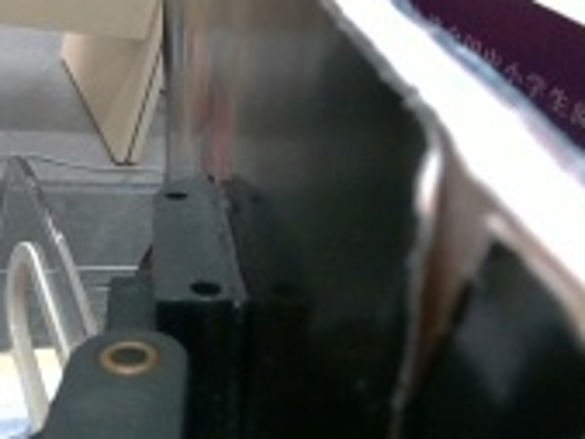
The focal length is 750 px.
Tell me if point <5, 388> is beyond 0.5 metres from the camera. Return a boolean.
false
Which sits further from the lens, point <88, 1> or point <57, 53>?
Point <57, 53>, by depth.
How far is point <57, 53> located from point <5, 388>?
Estimated: 1.98 metres.
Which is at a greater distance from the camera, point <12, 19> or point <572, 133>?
Point <12, 19> is more distant.
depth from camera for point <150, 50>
Point <150, 50> sits about 1.63 metres away.
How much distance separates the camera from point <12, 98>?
Close to 1.85 metres.
